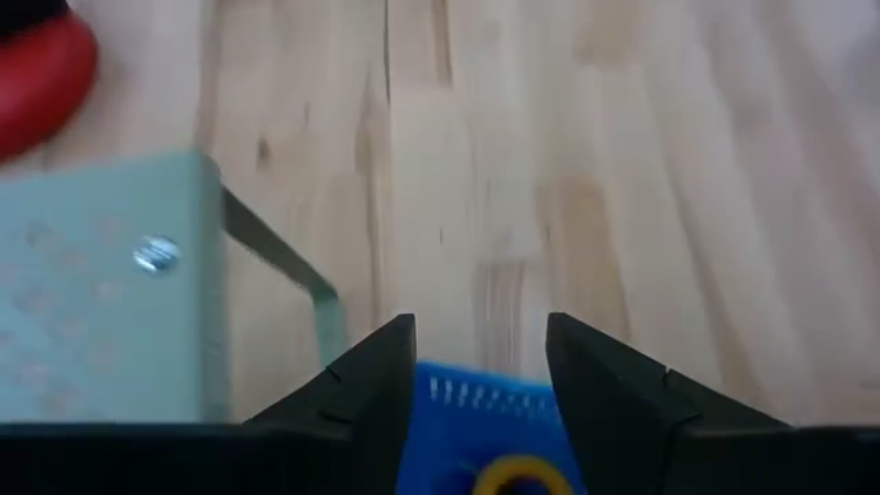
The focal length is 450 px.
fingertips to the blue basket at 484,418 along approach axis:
8.4 centimeters
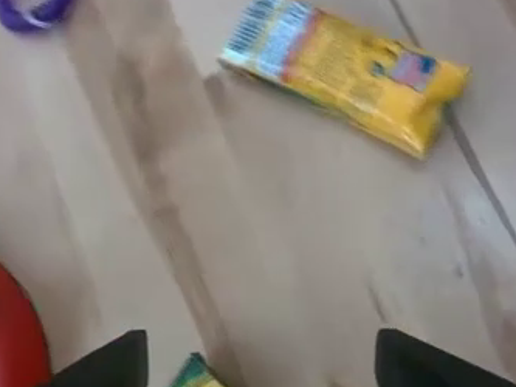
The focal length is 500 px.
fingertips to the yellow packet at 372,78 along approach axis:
9.8 centimeters
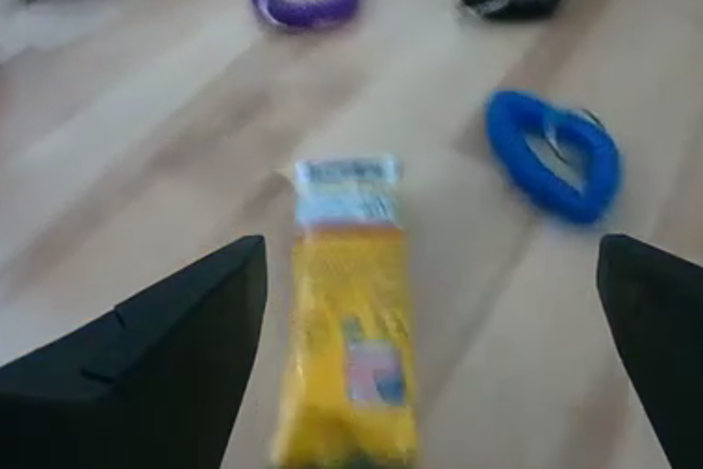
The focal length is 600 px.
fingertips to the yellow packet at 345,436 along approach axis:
0.5 centimeters
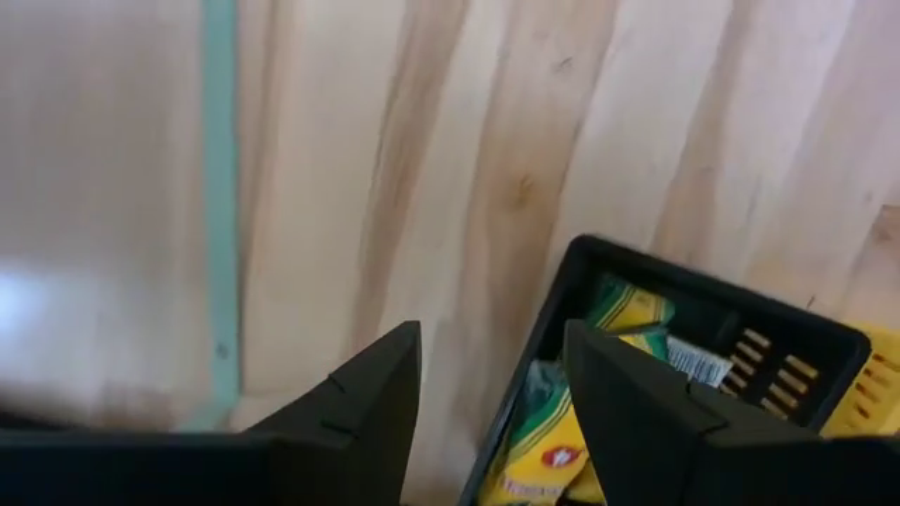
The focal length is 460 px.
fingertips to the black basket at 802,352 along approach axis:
5.3 centimeters
